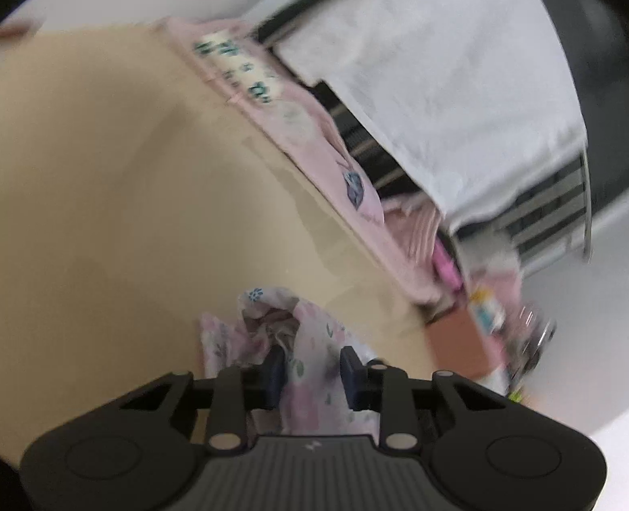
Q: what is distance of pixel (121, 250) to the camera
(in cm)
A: 14 cm.
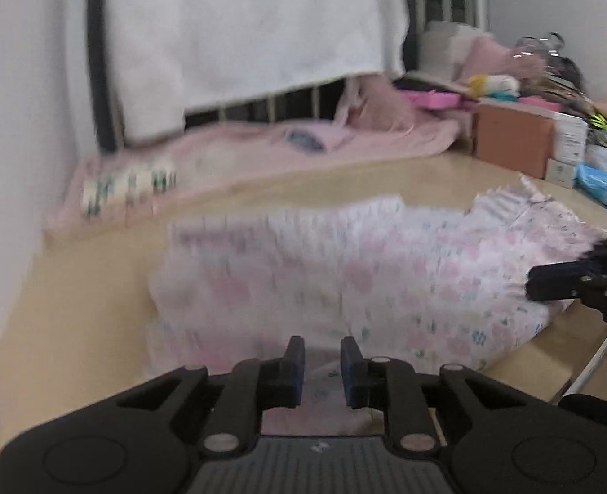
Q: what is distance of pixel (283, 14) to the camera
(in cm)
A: 68 cm.
